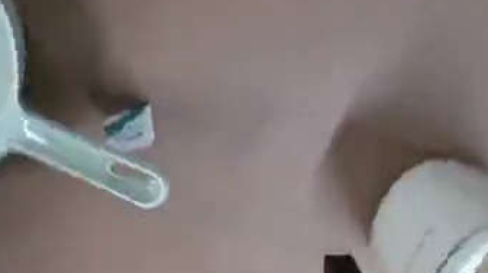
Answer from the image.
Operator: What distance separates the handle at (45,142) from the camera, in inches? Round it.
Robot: 17 in
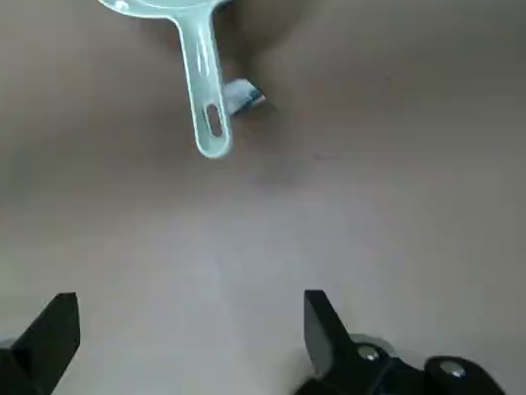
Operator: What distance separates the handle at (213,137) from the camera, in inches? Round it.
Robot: 13 in
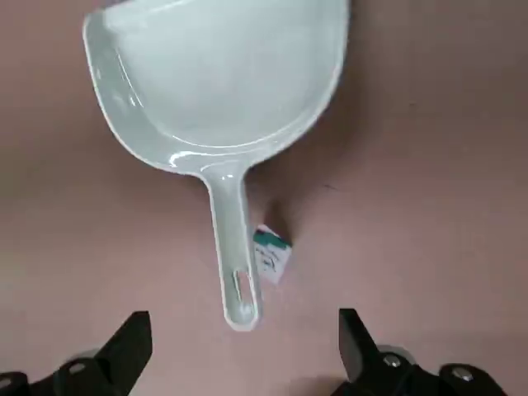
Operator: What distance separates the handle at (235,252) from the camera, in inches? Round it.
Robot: 10 in
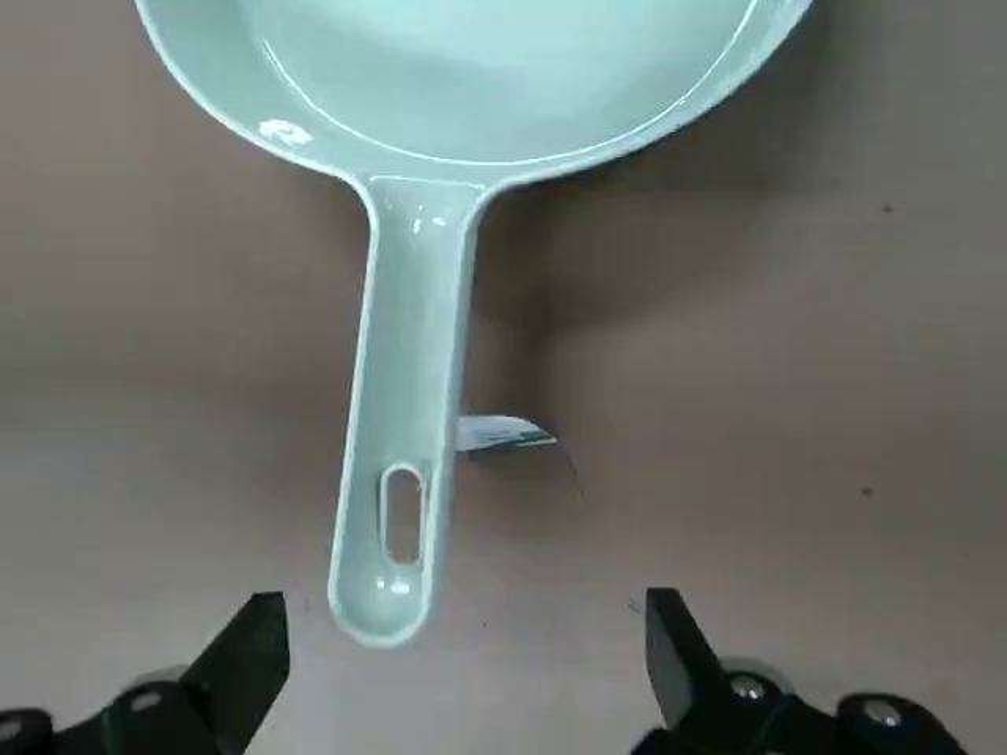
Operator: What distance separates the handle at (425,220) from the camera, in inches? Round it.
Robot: 7 in
